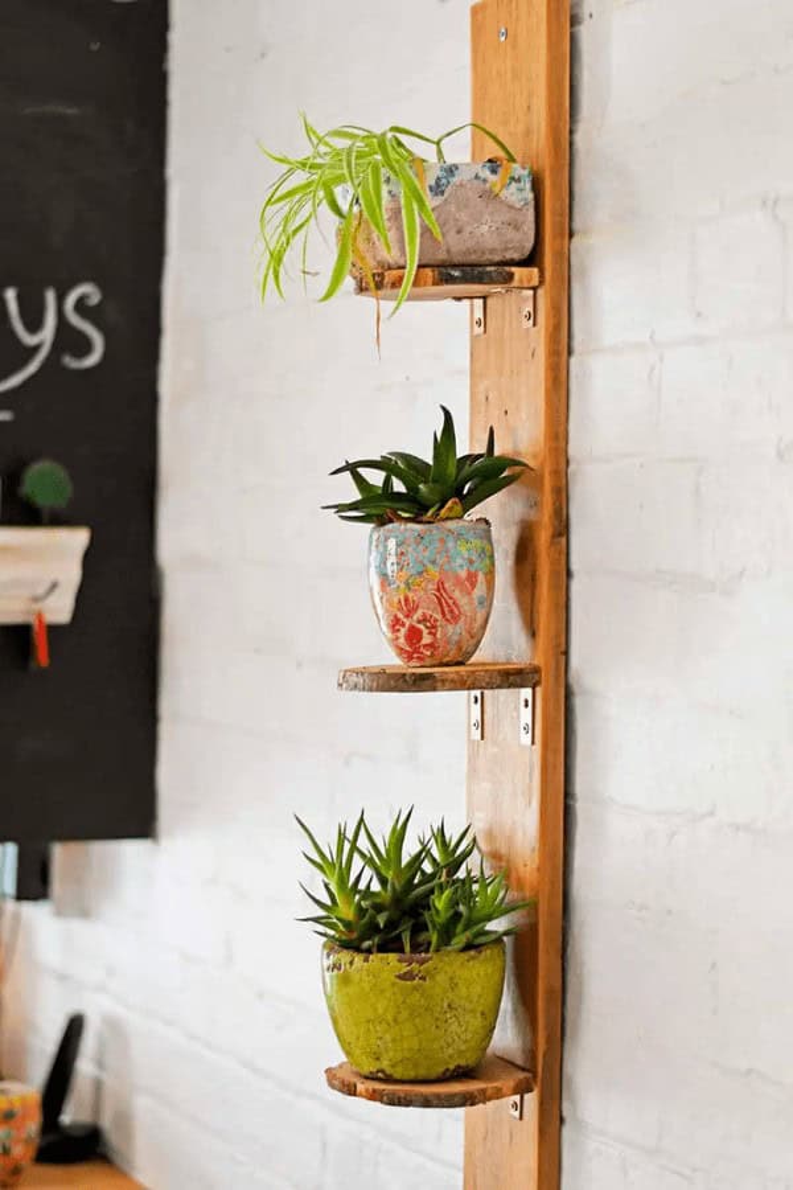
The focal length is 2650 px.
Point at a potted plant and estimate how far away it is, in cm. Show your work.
Location: (394, 204)
Endpoints: (262, 206), (531, 204)
Span in pixels = √((531 − 262)² + (206 − 204)²) = 269 px
Actual span ≈ 23.3 cm
Depth = focal length × actual span / span in pixels = 2650 × 23.3 / 269 = 229.5 cm
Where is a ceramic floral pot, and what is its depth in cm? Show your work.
Location: (461, 217)
Endpoints: (358, 238), (533, 201)
Span in pixels = √((533 − 358)² + (238 − 201)²) = 179 px
Actual span ≈ 15.5 cm
Depth = focal length × actual span / span in pixels = 2650 × 15.5 / 179 = 229.5 cm
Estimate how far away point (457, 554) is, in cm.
226.0
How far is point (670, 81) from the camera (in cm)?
222.2
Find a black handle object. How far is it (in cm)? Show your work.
Location: (53, 1106)
Endpoints: (64, 1164), (74, 1013)
Span in pixels = √((74 − 64)² + (1164 − 1013)²) = 151 px
Actual span ≈ 18.5 cm
Depth = focal length × actual span / span in pixels = 2650 × 18.5 / 151 = 324.7 cm
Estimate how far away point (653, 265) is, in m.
2.23
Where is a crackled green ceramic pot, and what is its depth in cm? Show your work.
Location: (414, 1009)
Endpoints: (329, 1010), (497, 1008)
Span in pixels = √((497 − 329)² + (1010 − 1008)²) = 168 px
Actual span ≈ 14.2 cm
Depth = focal length × actual span / span in pixels = 2650 × 14.2 / 168 = 224.0 cm
